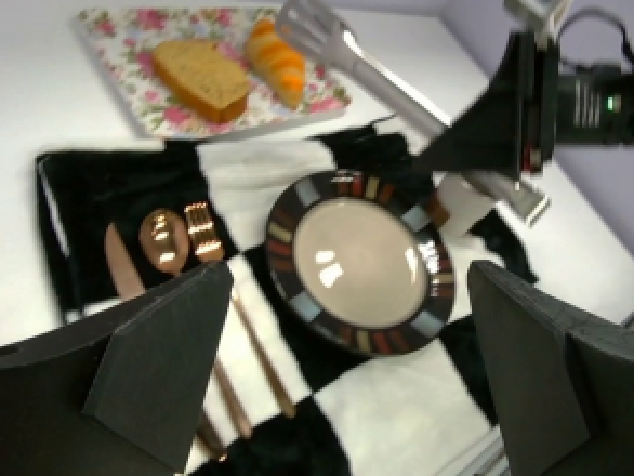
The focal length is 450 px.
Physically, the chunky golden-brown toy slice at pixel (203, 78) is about 5.0 in in length.
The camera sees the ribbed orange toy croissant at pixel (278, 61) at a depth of 22.9 in.
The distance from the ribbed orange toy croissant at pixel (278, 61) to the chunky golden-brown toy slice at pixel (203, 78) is 4.2 in.
